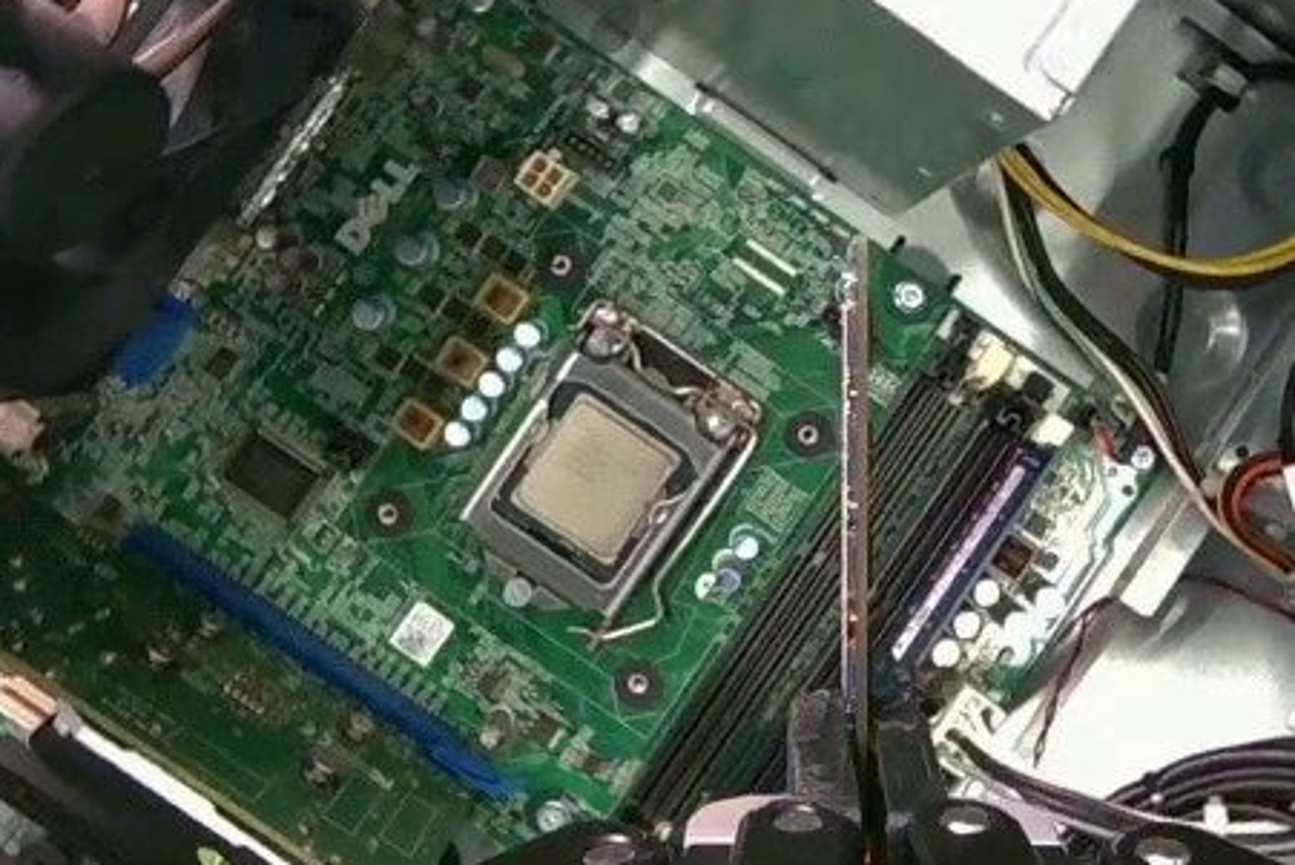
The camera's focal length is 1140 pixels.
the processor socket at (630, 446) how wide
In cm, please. 5.0 centimetres
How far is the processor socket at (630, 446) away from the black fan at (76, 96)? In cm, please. 14.5 centimetres
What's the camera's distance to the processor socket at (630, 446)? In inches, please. 11.0 inches
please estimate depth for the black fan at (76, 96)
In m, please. 0.173 metres
